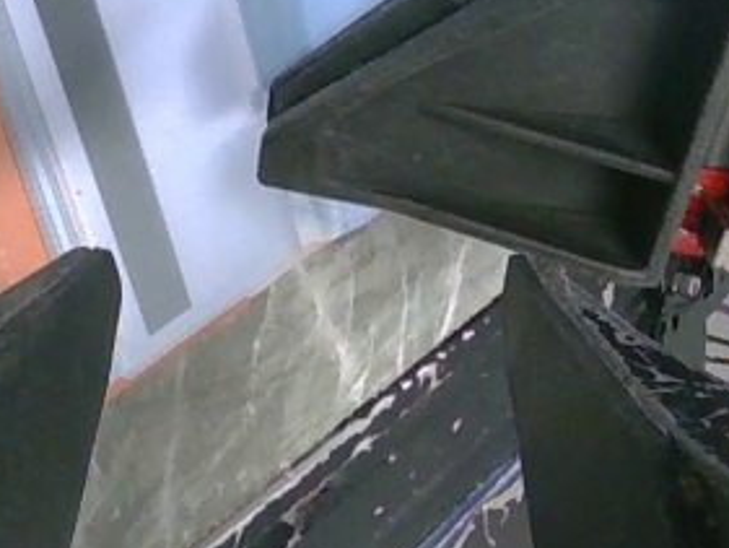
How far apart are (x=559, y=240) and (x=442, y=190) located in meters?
0.024

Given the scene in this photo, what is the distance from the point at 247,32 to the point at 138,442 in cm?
9.9

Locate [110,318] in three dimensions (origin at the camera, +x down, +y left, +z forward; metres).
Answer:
(0.006, 0.037, 0.151)

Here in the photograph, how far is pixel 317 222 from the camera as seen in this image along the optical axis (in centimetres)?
27.2

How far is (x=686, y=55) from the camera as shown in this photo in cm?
18.0

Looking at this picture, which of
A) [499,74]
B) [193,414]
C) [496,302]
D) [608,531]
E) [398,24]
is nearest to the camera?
[608,531]

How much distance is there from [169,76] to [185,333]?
0.060m

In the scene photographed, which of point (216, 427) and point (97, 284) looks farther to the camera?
point (216, 427)

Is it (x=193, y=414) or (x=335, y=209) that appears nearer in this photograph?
(x=193, y=414)

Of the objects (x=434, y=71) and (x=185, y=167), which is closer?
(x=434, y=71)

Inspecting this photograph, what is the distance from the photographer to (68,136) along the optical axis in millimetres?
208

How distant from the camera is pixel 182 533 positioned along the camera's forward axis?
26.0cm

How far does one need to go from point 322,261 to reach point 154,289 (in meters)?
0.063

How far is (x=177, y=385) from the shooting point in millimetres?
248

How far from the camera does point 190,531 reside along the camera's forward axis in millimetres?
262

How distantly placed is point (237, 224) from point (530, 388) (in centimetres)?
12.6

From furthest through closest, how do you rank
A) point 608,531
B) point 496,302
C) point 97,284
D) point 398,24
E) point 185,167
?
point 496,302 → point 185,167 → point 398,24 → point 97,284 → point 608,531

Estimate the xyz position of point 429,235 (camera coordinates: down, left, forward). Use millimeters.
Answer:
(-12, -20, 312)

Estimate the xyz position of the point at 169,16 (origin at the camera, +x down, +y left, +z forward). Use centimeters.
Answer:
(-5.7, 4.3, 21.9)

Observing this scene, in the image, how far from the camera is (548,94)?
0.187m

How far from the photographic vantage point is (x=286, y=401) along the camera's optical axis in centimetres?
27.8

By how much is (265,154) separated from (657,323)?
0.905ft

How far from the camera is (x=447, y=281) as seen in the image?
1.062 ft
